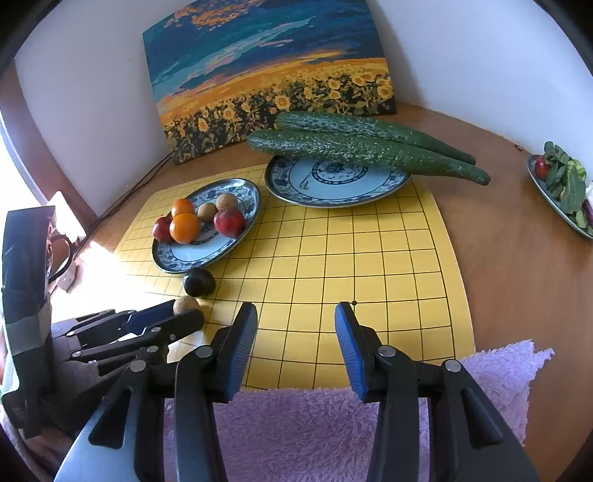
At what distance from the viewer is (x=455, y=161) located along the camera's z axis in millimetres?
160

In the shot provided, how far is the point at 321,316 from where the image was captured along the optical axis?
15.6 centimetres

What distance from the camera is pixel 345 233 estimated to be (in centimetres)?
20.0

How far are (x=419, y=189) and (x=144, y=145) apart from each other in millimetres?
612

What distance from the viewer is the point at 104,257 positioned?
0.301 metres

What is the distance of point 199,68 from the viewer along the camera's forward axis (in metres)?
0.339

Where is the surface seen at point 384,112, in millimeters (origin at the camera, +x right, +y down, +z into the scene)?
(168, -249, 367)

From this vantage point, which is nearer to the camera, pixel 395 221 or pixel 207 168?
pixel 395 221

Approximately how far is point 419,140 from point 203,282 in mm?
243

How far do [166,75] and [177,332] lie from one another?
0.518 meters

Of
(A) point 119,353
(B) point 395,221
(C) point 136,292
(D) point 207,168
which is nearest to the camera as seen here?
(A) point 119,353

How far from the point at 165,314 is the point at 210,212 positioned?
12.4cm

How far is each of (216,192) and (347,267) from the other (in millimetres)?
205

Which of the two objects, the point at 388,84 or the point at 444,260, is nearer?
the point at 444,260

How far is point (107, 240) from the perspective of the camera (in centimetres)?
34.3

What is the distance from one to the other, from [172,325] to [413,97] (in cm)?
55.8

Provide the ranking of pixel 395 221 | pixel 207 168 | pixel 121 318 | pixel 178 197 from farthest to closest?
pixel 207 168 > pixel 178 197 > pixel 395 221 > pixel 121 318

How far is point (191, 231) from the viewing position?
8.98 inches

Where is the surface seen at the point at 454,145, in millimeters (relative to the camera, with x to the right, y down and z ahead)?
(239, -147, 264)

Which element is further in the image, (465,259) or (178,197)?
(178,197)

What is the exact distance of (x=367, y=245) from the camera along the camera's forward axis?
18.6cm

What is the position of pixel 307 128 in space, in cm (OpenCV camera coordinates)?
(1.5, -15.0, 27.9)

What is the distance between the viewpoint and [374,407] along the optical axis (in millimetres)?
95
